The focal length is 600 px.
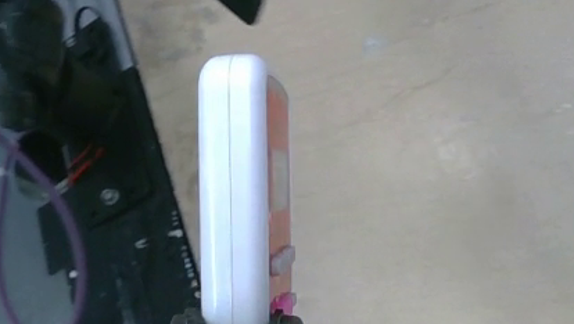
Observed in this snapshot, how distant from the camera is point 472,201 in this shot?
0.369 m

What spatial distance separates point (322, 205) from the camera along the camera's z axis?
41.0 centimetres

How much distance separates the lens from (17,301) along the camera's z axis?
1.605ft

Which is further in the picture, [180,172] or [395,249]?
[180,172]

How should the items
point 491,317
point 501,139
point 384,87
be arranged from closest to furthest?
point 491,317
point 501,139
point 384,87

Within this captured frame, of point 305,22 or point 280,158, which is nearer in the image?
point 280,158

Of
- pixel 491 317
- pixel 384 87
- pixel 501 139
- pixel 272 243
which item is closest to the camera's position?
pixel 272 243

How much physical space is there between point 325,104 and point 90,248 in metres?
0.220

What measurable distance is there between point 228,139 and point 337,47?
1.062ft

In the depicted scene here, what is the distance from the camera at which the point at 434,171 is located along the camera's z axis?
1.267ft

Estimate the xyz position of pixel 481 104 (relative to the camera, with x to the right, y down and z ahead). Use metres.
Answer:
(0.122, -0.036, 0.389)

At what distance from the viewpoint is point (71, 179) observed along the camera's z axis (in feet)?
1.649

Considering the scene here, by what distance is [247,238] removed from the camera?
0.448 feet

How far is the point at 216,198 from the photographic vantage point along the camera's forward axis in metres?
0.138

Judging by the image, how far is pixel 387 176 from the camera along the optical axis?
398mm

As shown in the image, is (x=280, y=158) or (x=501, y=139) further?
(x=501, y=139)

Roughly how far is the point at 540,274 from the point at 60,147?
1.278ft

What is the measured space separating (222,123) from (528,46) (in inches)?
12.02

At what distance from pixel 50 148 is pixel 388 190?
305mm

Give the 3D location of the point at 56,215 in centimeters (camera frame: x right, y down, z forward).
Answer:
(-19.8, 4.6, 50.2)

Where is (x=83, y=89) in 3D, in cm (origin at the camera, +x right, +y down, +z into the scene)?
(-16.2, -5.8, 47.3)

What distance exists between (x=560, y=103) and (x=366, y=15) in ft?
0.490

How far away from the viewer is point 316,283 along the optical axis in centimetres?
39.2
